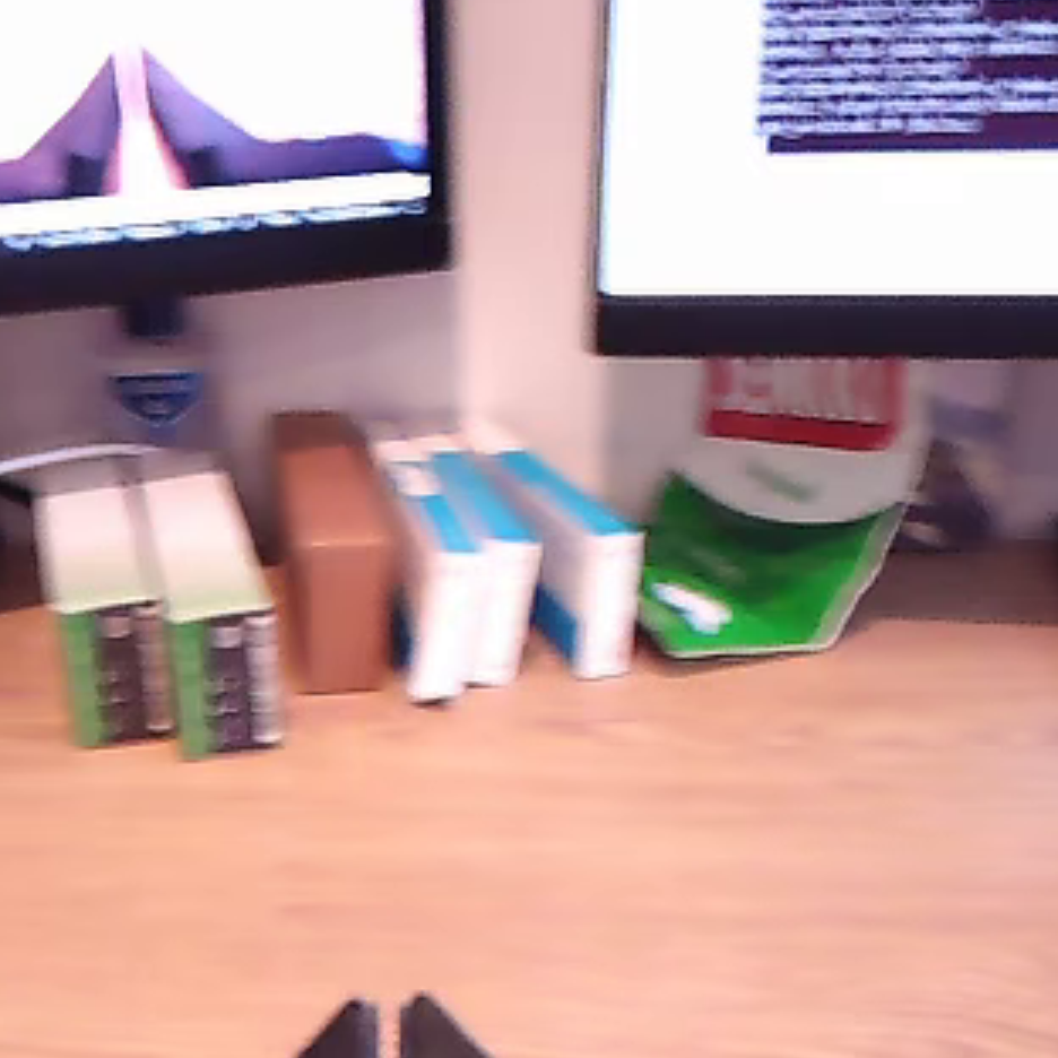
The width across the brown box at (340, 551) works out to 4 cm.
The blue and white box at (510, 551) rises 5 cm from the table.
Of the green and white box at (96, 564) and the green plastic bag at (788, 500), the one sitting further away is the green plastic bag.
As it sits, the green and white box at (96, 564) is 5 cm tall.
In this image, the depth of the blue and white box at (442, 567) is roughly 49 cm.
